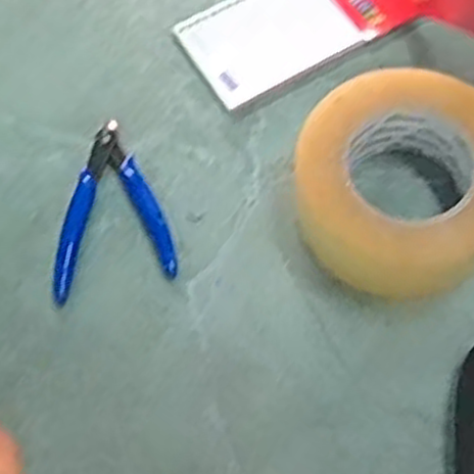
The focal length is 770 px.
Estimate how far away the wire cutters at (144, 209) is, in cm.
48.4
